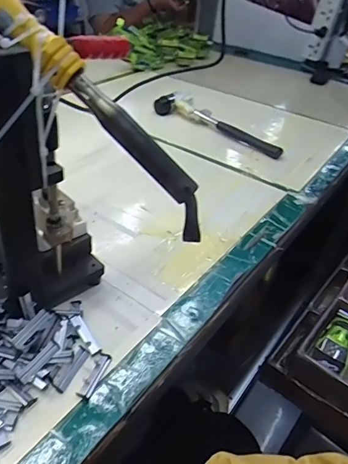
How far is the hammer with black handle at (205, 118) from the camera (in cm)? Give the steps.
Edges: (154, 101), (283, 150)
True size ~ 25.6 cm
Size in the image = sqrt((283 - 154)**2 + (150 - 101)**2) = 138 px
Focal length ~ 400 px
Distance from the camera = focal length * true size / size in the image = 400 * 25.6 / 138 = 74.2 cm
